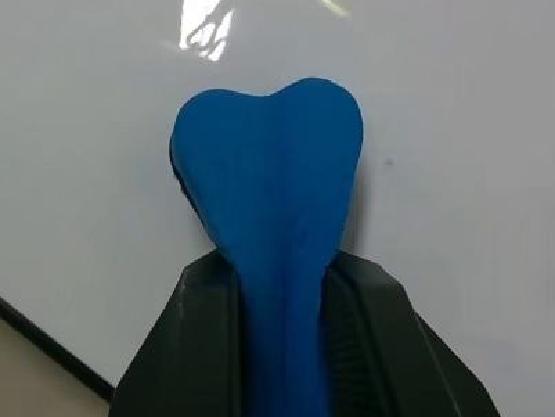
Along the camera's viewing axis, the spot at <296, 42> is 12.3 cm out.
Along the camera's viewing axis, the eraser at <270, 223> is 9.1 cm out.
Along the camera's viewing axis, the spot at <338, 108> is 10.1 cm out.
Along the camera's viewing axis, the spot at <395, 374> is 6.7 cm out.
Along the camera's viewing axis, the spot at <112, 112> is 12.0 cm out.
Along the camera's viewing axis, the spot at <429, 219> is 11.8 cm out.
